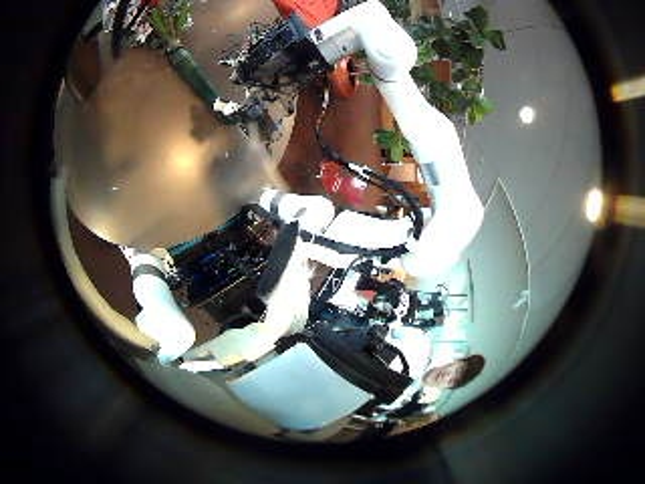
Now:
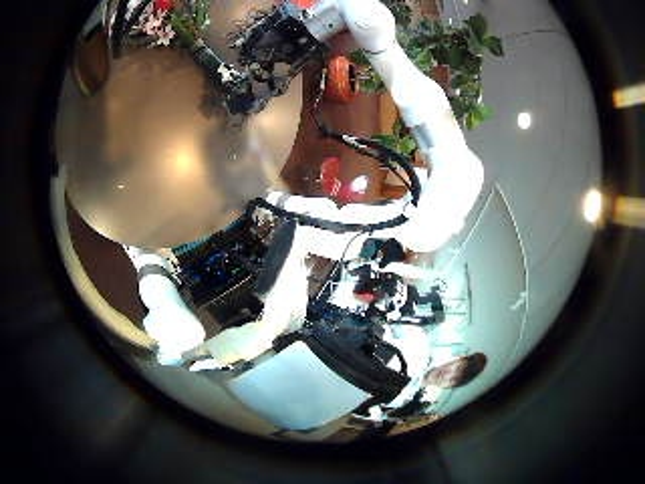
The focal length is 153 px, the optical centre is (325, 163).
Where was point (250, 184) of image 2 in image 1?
[248, 184]
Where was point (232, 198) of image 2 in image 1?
[230, 198]
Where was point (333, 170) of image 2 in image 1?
[333, 169]
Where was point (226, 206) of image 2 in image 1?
[224, 206]
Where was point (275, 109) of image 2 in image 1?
hidden
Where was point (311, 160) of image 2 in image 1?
[310, 158]
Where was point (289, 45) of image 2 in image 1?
moved
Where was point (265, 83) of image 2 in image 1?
moved
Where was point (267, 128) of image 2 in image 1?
hidden
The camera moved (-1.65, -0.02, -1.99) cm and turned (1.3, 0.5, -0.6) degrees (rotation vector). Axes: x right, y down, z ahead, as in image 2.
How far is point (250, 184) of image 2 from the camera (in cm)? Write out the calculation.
Same point in image 1: (248, 184)
Lens distortion: small
With the camera's turn undone = (248, 184) rotated by (-1.3, -0.5, 0.6) degrees = (246, 187)
Shift in x = 246 - 250 = -4 px, too small to triangulate
Depth by eye ≈ 44.9 cm
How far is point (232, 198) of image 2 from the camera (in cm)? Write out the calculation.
Same point in image 1: (230, 198)
Lens distortion: too large to triangulate
Depth by eye ≈ 39.3 cm
